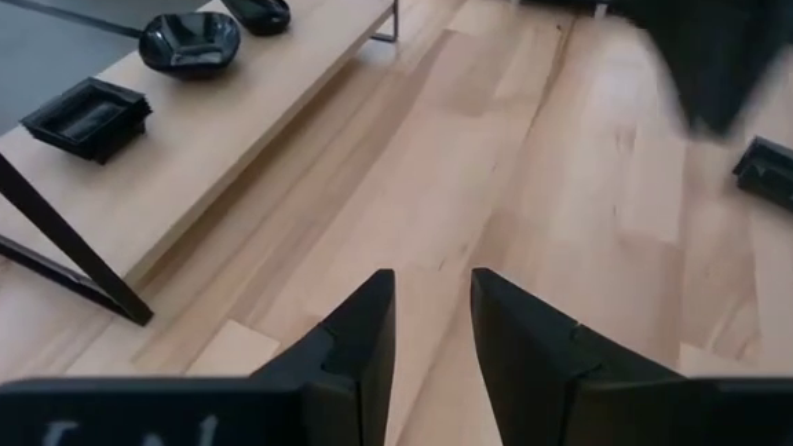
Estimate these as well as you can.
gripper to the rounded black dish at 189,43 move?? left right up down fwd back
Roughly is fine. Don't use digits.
left by one hundred ninety-six millimetres; up by sixty-four millimetres; forward by three hundred twenty-seven millimetres
